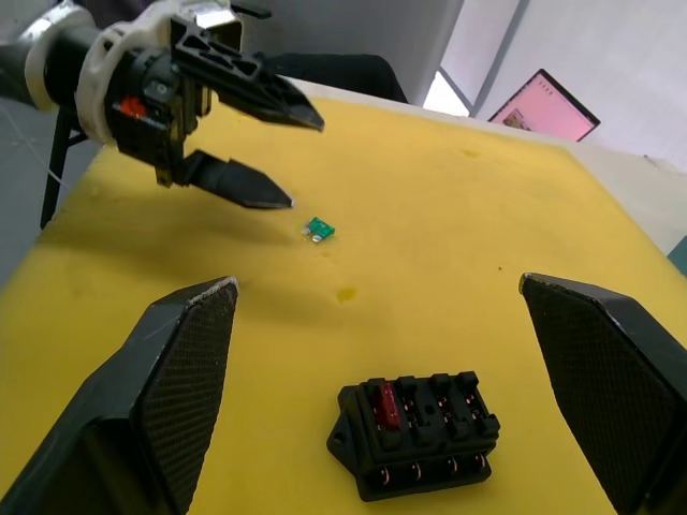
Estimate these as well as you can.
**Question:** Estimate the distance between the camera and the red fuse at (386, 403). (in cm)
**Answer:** The red fuse at (386, 403) sits about 17.9 centimeters away.

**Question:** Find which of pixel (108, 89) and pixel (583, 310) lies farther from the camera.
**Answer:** The farther one is pixel (108, 89).

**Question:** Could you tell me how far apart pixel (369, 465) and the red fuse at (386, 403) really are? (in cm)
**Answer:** I get 2.5 centimeters.

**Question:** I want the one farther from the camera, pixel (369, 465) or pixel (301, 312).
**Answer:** Pixel (301, 312), by depth.

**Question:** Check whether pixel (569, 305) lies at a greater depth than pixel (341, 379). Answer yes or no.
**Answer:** no

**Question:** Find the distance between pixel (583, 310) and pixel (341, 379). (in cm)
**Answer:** Close to 16.2 centimeters.

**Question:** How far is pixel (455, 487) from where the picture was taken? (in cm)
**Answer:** I'd estimate 19.5 centimeters.

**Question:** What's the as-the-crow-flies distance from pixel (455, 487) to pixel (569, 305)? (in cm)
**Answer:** About 14.8 centimeters, straight-line.

